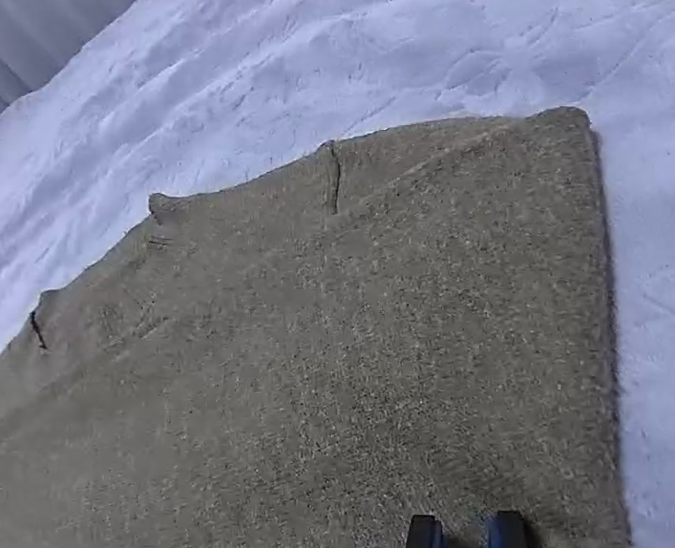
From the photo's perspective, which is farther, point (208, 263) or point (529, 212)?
point (208, 263)

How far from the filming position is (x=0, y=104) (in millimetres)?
1873

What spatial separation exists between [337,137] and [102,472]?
0.512 feet

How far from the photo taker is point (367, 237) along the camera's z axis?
0.564 ft

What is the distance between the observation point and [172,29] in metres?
0.571

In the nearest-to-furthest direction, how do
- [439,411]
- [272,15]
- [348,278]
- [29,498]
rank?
[439,411]
[348,278]
[29,498]
[272,15]

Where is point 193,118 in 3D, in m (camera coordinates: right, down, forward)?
(-0.087, -0.092, 0.332)

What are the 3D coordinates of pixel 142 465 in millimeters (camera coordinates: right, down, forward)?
(-64, 57, 173)

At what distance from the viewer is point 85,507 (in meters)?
0.179

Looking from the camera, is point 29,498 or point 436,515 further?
point 29,498

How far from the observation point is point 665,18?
0.562 ft

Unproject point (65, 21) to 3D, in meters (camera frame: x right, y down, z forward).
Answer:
(-0.919, -0.849, 1.657)

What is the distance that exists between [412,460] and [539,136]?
0.331 ft

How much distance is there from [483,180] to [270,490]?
101mm

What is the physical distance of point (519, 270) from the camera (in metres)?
0.135

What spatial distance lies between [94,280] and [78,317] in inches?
0.97

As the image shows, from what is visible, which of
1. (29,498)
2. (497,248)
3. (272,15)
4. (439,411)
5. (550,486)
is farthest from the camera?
(272,15)

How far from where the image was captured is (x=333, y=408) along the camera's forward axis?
5.45 inches

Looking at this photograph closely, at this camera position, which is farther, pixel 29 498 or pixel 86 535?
pixel 29 498

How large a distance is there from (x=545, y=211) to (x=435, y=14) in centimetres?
14.3

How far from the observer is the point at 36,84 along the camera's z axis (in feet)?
5.933

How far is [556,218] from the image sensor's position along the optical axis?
0.142m
